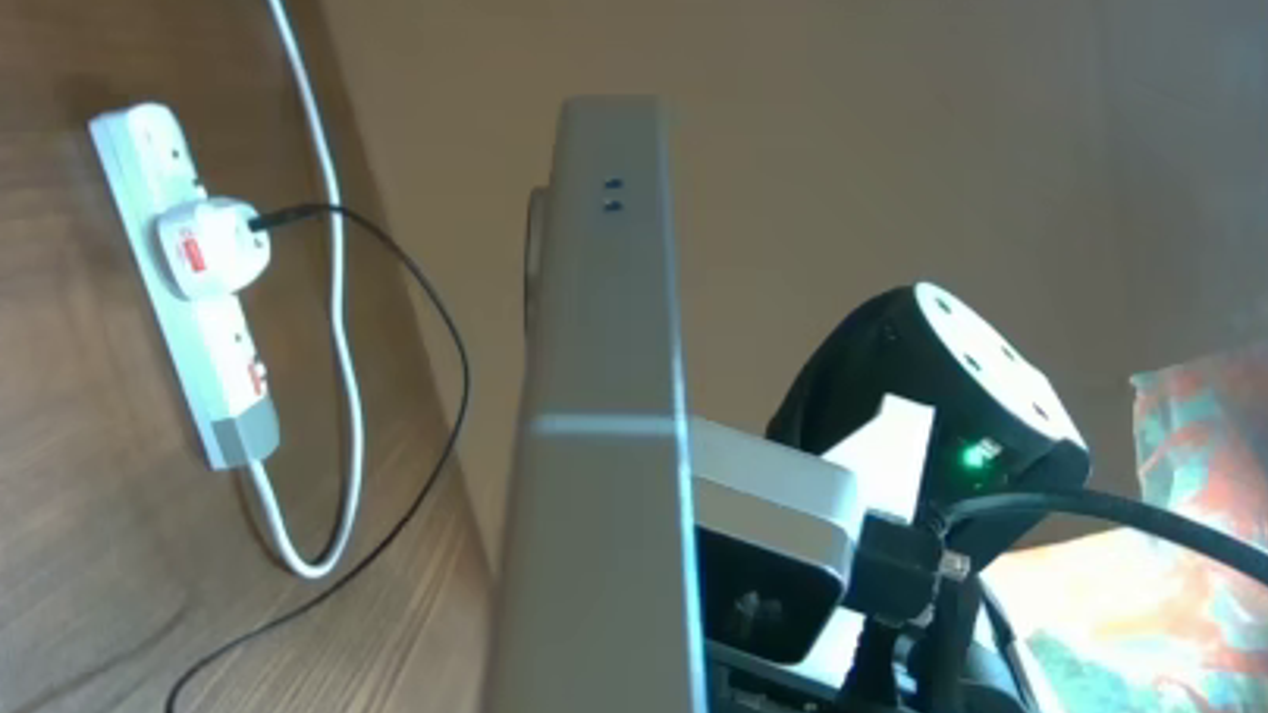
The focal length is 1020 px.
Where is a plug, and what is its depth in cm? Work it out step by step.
Pixel: (211, 246)
Opposite edges: (164, 257), (269, 236)
Apparent size = √((269 − 164)² + (257 − 236)²) = 107 px
Actual size ≈ 5.9 cm
Distance from the camera = focal length × actual size / apparent size = 1020 × 5.9 / 107 = 56.2 cm
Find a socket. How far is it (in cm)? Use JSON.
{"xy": [142, 139], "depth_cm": 53.0}
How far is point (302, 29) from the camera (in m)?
0.824
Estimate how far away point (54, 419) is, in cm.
45.9
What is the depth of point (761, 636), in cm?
20.0
